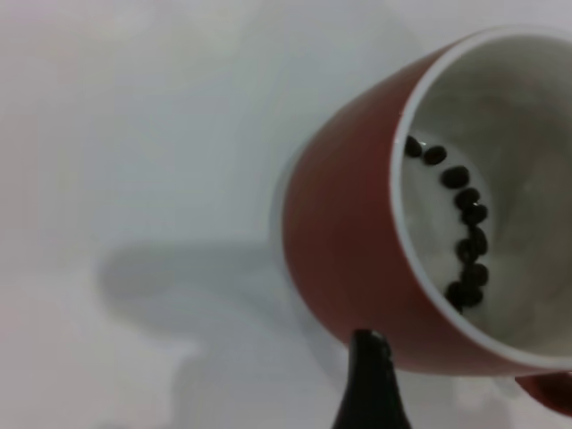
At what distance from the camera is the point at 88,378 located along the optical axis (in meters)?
0.18

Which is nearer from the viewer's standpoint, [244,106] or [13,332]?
[13,332]

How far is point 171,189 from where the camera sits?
19.7 centimetres

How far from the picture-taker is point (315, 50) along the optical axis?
21.8 cm

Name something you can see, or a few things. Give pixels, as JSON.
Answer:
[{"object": "handle", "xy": [554, 394]}, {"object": "cup", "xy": [348, 232]}]

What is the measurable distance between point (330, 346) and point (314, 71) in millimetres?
107

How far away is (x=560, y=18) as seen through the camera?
0.25 m

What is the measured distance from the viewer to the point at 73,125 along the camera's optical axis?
193mm

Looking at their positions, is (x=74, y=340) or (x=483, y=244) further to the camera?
(x=483, y=244)

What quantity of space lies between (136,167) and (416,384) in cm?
12.9

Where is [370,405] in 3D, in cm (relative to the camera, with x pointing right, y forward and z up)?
(1.5, 9.4, -3.2)

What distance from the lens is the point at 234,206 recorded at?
20.1 cm

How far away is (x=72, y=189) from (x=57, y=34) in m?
0.06

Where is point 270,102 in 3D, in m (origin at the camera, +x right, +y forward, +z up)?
(-0.004, 0.210, 0.045)

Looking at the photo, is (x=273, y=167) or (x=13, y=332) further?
(x=273, y=167)

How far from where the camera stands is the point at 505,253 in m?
0.21

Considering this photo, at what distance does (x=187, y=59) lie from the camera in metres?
0.20

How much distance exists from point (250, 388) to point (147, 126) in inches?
3.95
